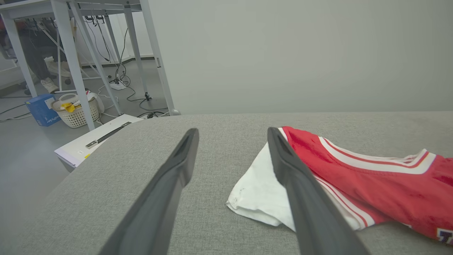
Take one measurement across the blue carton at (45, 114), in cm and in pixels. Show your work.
True size ≈ 18.8 cm
Endpoints: (38, 96), (49, 125)
Apparent size = sqrt((49 - 38)^2 + (125 - 96)^2) = 31 px
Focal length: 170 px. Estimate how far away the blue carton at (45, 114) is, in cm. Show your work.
Distance = focal length * true size / apparent size = 170 * 18.8 / 31 = 103.1 cm
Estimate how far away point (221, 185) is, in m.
0.224
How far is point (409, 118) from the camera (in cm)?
33.5
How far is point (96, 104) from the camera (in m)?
1.080
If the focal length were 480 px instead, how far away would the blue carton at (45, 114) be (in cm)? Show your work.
Distance = focal length * true size / apparent size = 480 * 18.8 / 31 = 291.1 cm
